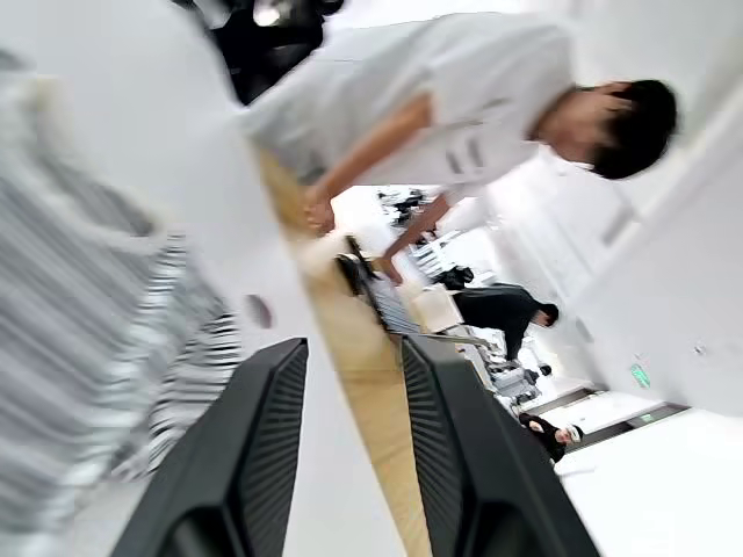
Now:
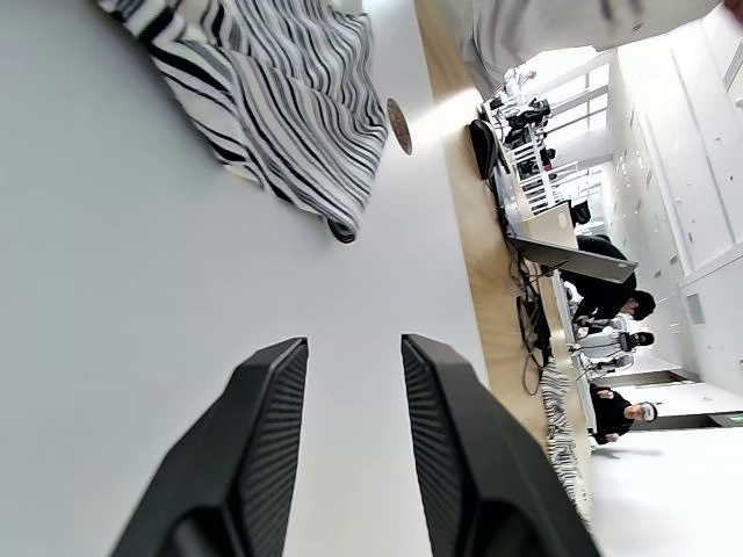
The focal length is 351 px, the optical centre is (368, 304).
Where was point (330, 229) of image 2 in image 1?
hidden
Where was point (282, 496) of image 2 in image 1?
on the gripper
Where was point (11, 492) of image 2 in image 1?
out of view
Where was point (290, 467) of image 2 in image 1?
on the gripper
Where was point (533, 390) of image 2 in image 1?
hidden
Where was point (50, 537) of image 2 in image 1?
out of view
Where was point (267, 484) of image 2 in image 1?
on the gripper
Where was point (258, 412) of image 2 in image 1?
on the gripper
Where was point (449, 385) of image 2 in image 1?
on the gripper
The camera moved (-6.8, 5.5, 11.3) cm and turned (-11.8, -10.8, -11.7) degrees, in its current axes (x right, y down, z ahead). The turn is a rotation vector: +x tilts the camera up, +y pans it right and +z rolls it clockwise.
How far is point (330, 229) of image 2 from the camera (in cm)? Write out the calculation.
Match in image 1: hidden, so can't triangulate
Depth by eye: about 19.8 cm
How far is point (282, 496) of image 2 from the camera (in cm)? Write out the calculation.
Match in image 1: it moves with the camera, so can't triangulate
Depth by eye: about 7.5 cm
